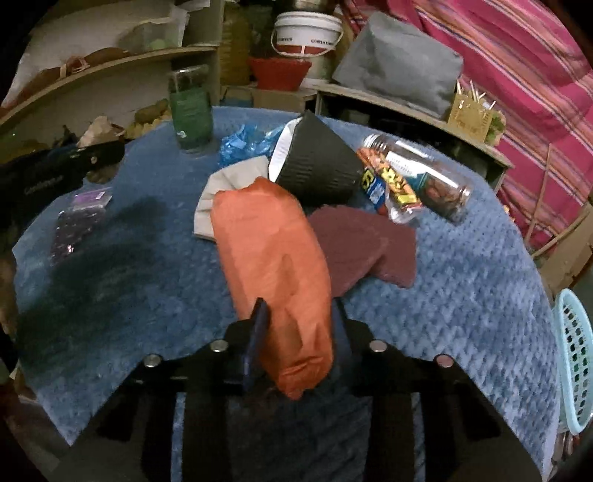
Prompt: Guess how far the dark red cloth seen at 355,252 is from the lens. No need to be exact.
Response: 14 cm

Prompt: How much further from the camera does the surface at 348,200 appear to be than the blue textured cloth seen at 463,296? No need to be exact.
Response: 8 cm

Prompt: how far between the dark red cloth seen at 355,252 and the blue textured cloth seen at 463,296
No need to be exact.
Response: 11 cm

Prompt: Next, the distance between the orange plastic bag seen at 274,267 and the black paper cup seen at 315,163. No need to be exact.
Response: 10 cm

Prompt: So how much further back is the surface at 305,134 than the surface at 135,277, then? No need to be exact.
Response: 3 cm

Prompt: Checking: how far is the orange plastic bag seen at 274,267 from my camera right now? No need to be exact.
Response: 12 cm

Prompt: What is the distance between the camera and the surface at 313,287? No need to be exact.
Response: 11 cm

